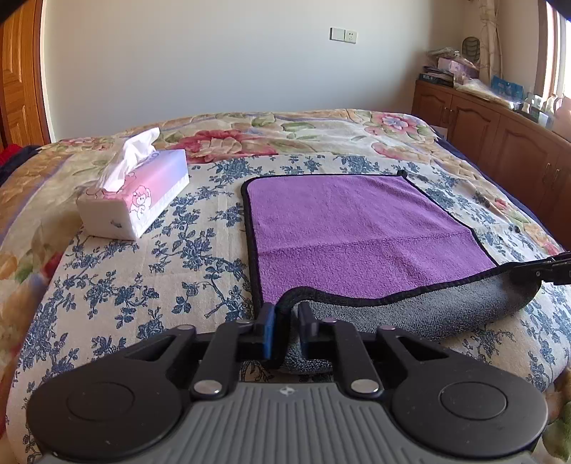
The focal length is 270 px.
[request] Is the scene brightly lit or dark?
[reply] Brightly lit
[request] I need to know if the purple towel at pixel (357, 232) is closer than 36 cm to the camera.
[reply] Yes
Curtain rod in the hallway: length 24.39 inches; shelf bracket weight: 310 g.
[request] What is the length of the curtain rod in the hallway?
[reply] 24.39 inches
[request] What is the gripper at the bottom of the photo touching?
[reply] It is touching the folded edge of a purple cloth with a grey underside.
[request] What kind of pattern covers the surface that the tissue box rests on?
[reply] It has a dark floral or leafy pattern on a white background.
